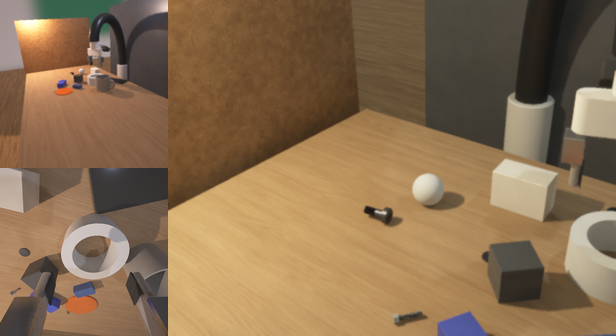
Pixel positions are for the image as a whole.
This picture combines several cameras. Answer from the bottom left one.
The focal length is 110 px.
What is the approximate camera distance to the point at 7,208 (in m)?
0.123

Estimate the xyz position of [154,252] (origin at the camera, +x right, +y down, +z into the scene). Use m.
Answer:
(0.127, 0.001, 0.194)

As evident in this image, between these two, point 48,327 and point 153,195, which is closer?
point 153,195

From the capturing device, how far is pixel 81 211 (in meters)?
0.183

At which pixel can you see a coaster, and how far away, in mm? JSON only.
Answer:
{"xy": [81, 304], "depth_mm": 337}

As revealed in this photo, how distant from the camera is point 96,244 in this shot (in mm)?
221

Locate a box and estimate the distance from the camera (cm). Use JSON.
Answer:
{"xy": [5, 188], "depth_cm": 11.2}

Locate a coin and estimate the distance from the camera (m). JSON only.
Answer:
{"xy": [24, 252], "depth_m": 0.223}

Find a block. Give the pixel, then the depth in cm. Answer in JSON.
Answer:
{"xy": [84, 289], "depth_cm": 27.0}

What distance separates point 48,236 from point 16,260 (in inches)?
3.93

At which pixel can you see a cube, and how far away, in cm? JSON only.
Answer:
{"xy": [37, 271], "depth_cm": 19.7}

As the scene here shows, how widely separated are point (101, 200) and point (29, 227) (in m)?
0.136

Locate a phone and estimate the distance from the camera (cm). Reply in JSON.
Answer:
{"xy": [137, 186], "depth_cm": 15.8}

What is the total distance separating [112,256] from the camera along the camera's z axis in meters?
0.202

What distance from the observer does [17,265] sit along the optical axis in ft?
0.804

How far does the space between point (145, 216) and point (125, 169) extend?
8.6 centimetres

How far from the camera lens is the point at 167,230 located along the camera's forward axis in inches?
8.23

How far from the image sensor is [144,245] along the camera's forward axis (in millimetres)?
217

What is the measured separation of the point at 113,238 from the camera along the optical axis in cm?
16.1

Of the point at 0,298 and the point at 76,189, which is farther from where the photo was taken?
the point at 0,298

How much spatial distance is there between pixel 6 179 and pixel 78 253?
0.159 metres

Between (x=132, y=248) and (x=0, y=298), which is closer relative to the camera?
(x=132, y=248)

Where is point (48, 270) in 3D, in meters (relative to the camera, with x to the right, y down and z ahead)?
(-0.073, 0.038, 0.219)
